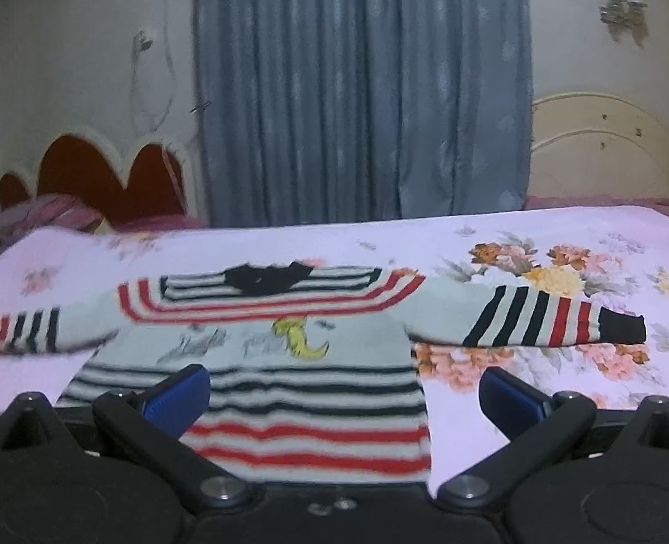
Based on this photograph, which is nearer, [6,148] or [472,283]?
[472,283]

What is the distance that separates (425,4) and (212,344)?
69.04 inches

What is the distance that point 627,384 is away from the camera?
37.3cm

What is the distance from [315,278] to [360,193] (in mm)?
1335

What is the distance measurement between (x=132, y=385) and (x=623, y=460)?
0.51m

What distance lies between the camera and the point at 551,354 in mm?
447

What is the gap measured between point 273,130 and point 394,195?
65.5 cm

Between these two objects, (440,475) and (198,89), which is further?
(198,89)

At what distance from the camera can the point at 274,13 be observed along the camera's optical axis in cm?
164.2

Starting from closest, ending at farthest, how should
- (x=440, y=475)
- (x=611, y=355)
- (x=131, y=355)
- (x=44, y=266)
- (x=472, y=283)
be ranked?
(x=440, y=475), (x=611, y=355), (x=131, y=355), (x=472, y=283), (x=44, y=266)

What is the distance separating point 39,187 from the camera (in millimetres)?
1911

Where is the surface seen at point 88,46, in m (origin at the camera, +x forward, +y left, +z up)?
(1.712, 1.360, 1.231)

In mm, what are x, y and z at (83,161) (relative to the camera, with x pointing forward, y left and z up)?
(1883, 1374, 596)

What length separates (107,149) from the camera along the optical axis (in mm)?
1884

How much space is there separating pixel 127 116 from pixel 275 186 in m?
0.91

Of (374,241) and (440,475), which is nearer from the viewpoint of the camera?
(440,475)

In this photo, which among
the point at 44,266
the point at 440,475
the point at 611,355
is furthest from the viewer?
the point at 44,266

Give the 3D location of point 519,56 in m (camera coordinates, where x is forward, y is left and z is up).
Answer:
(1.599, -0.864, 1.014)

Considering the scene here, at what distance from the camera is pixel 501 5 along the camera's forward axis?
1527mm

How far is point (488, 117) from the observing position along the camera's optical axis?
170.4cm

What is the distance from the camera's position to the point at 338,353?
19.51 inches

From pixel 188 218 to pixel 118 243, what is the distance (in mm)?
1131

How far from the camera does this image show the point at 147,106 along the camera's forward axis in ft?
6.08
